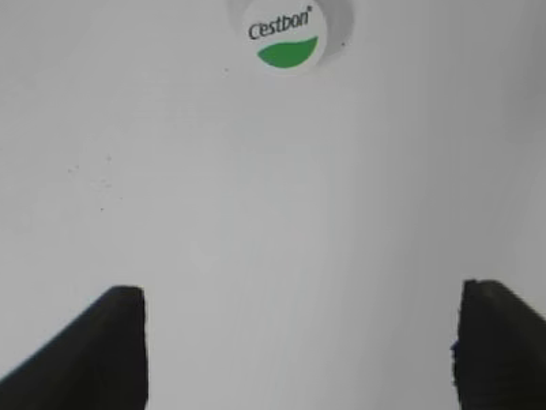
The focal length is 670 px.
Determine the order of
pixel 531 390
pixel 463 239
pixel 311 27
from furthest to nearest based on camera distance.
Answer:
pixel 463 239 → pixel 311 27 → pixel 531 390

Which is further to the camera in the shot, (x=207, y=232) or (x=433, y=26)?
(x=207, y=232)

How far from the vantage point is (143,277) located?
25.6 centimetres

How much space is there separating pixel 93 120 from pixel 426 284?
0.14 meters

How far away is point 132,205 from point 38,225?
0.118 ft

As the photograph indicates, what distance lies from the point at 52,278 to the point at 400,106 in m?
0.14

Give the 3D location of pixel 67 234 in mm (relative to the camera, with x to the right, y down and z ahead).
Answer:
(-76, 11, 254)

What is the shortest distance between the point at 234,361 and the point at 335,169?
86mm

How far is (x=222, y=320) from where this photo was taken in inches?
10.19

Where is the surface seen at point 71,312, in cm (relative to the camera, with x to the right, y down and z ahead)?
(-7.7, 4.1, 26.2)

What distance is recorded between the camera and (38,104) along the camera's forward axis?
241 mm

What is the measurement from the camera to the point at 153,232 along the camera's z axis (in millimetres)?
251

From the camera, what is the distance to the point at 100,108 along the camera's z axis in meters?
0.24

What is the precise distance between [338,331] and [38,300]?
0.376 feet

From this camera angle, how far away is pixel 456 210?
0.790 ft

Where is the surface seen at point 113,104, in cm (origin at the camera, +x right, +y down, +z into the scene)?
(-5.6, -3.6, 23.9)

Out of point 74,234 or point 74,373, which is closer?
point 74,373

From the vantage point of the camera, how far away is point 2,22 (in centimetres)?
23.4

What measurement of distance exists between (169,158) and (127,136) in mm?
17

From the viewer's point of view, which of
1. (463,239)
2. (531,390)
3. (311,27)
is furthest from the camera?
(463,239)

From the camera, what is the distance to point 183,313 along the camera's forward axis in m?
0.26

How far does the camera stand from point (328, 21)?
8.89 inches

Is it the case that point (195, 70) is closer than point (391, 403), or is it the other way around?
point (195, 70)
